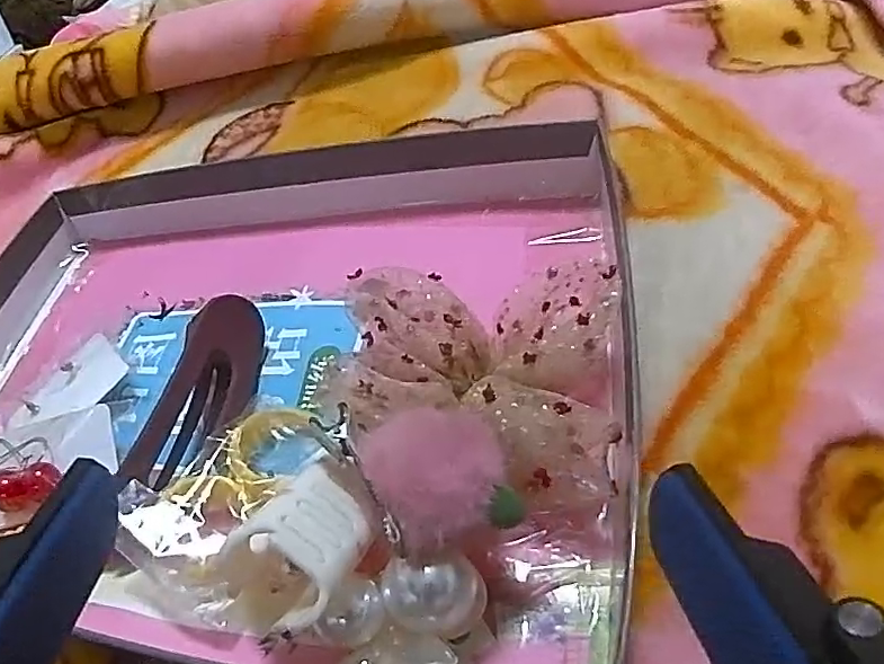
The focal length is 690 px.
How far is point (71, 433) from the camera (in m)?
0.247
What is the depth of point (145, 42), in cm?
45.3
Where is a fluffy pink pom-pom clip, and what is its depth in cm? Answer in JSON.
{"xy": [435, 465], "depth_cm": 15.8}
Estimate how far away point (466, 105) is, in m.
0.390
